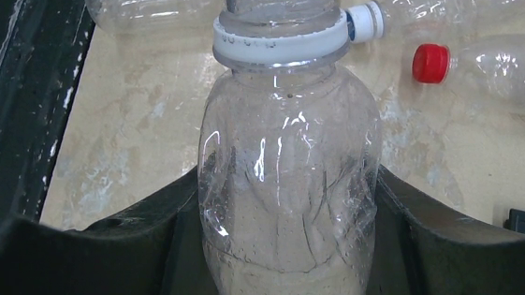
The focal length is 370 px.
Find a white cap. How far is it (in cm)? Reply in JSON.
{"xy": [366, 17], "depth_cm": 29.1}
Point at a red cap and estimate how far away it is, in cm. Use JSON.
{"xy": [432, 58], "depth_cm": 28.6}
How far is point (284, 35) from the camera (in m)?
0.088
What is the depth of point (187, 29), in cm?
32.7
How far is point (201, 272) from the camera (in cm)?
9.5
